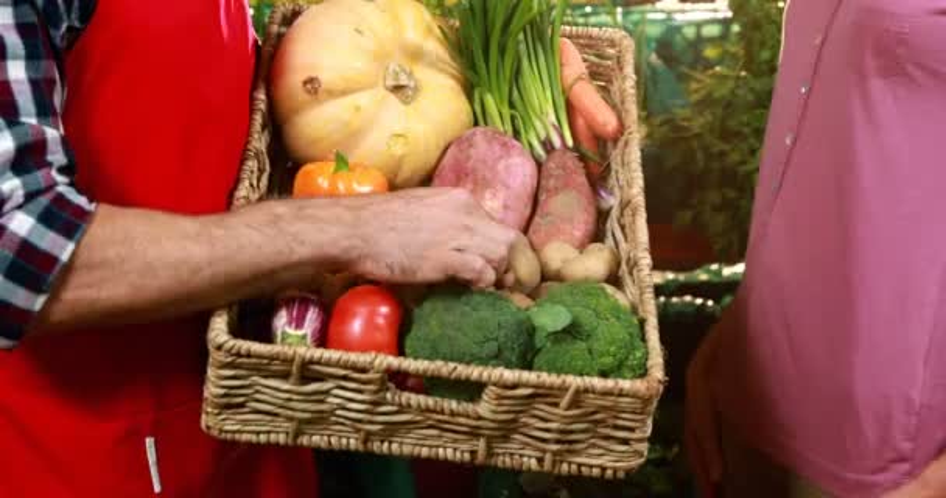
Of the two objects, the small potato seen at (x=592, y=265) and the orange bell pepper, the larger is the orange bell pepper.
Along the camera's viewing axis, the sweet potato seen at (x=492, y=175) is 1.7 m out.
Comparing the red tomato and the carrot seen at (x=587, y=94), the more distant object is the carrot.
